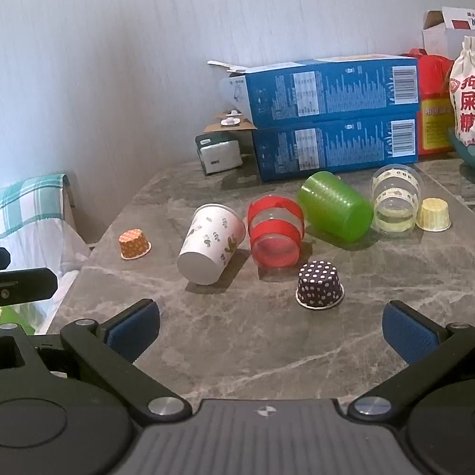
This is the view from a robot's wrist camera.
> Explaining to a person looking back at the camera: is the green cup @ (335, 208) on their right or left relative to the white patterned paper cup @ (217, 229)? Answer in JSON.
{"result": "left"}
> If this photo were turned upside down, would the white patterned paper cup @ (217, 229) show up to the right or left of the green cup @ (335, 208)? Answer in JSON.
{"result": "right"}
